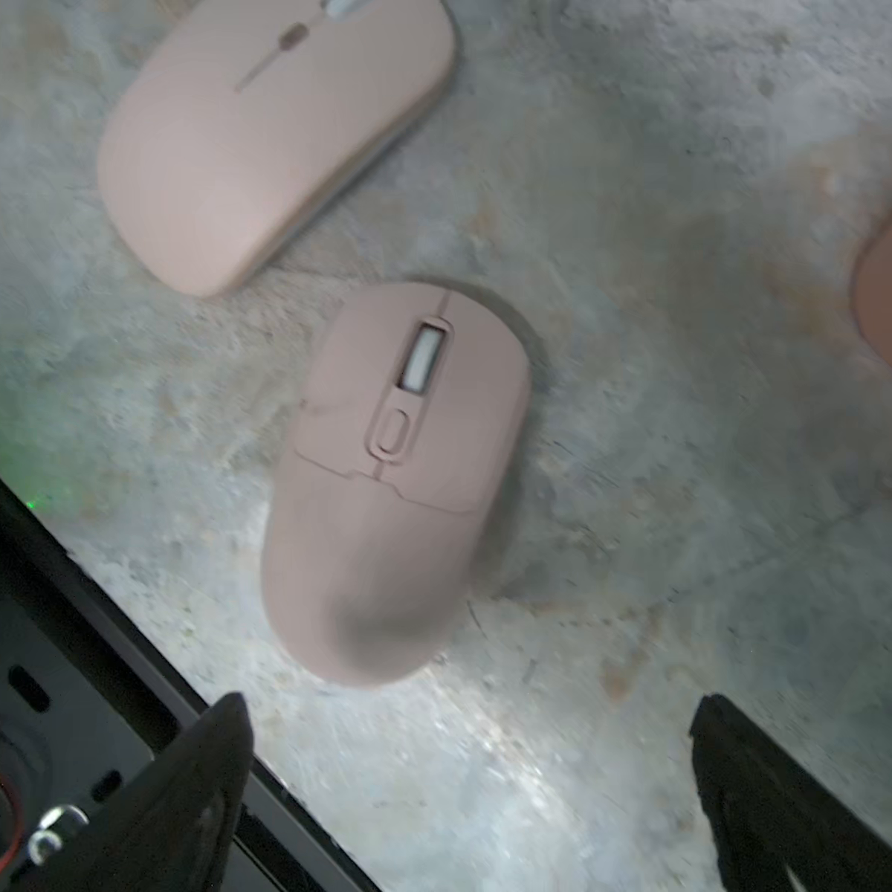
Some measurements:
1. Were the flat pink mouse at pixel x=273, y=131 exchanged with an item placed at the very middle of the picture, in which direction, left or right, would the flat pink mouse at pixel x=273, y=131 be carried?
right
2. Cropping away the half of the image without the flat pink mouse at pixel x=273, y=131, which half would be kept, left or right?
left
